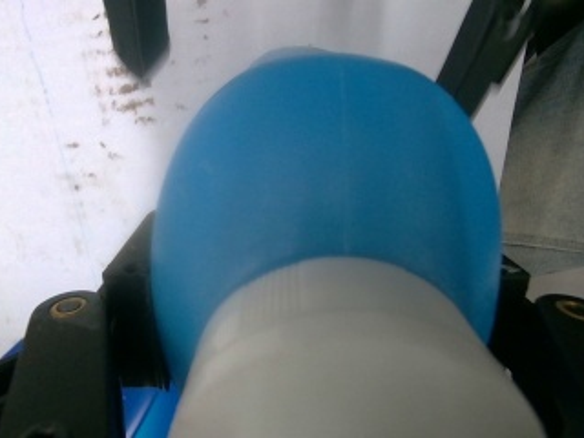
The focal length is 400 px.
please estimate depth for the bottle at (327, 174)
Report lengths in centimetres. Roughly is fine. Somewhere near 8 cm.
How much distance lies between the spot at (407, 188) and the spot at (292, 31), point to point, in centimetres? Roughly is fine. Roughly 19 cm in a straight line.
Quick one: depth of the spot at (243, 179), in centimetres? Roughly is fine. About 8 cm.
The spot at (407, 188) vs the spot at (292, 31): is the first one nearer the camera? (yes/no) yes
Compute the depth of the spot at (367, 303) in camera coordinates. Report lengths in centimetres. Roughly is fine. Roughly 6 cm from the viewpoint.
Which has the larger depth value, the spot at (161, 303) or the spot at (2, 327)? Looks like the spot at (2, 327).
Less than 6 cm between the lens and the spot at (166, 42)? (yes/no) no
